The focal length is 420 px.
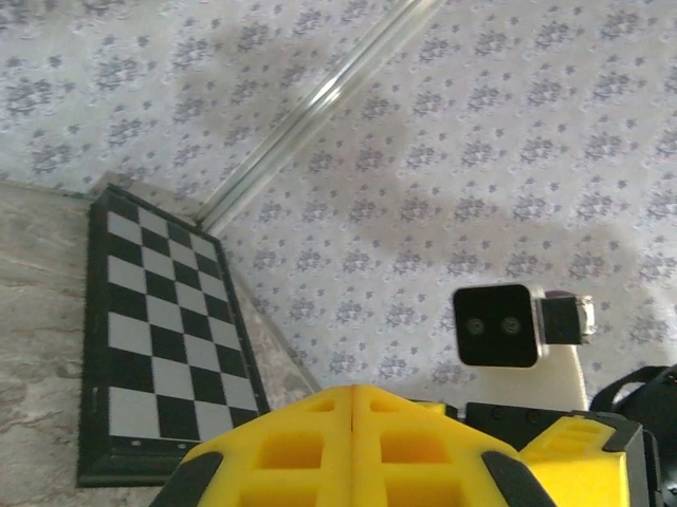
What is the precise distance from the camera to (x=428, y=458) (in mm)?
71

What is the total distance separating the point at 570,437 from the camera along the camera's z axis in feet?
0.41

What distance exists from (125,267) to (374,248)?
0.36 metres

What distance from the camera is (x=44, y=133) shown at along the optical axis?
1.442 feet

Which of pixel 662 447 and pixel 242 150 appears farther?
pixel 242 150

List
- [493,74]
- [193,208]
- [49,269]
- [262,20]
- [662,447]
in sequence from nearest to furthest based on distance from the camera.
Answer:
[662,447] < [49,269] < [262,20] < [493,74] < [193,208]

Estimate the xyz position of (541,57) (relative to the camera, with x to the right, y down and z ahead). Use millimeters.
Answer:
(289, -277, 581)

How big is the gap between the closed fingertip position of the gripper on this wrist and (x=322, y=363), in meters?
0.60

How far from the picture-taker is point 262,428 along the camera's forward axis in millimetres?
71

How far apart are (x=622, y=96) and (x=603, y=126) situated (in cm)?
4.4

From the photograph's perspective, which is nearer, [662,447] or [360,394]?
[360,394]

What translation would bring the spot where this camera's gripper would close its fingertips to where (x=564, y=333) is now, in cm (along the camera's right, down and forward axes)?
(10.0, 0.1, 9.0)

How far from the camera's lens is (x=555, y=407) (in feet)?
0.59

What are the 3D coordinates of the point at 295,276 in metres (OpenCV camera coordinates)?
(-0.068, 0.038, 0.696)

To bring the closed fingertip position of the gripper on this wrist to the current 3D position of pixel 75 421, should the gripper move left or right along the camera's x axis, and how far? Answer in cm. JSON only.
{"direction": "left", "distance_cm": 21.0}

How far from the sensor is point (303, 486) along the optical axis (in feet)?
0.19

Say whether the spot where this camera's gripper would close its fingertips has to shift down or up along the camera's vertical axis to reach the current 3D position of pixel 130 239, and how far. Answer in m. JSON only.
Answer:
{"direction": "up", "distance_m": 0.051}

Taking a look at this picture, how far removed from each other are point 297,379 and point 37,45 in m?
0.49

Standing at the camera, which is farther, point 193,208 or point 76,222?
point 193,208

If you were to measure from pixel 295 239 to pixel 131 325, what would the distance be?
1.149ft

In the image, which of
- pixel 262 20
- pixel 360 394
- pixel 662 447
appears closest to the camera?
pixel 360 394

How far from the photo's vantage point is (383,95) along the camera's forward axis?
657mm

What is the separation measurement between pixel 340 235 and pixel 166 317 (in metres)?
0.32

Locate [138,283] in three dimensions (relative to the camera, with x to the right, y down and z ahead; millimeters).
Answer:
(-205, 31, 426)

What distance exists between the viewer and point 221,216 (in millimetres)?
734

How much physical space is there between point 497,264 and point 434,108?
253mm

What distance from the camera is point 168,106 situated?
0.52 metres
